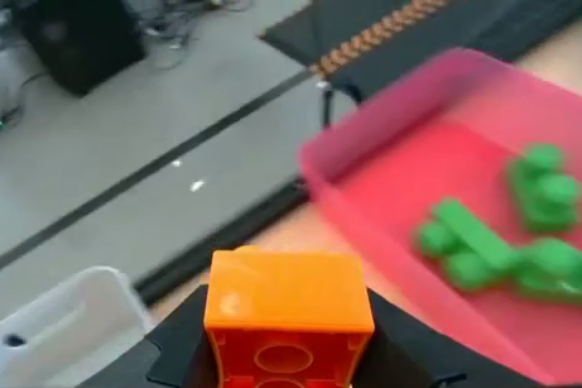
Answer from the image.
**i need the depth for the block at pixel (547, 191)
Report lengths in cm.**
approximately 28.7cm

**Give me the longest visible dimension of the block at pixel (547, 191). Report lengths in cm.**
approximately 6.5cm

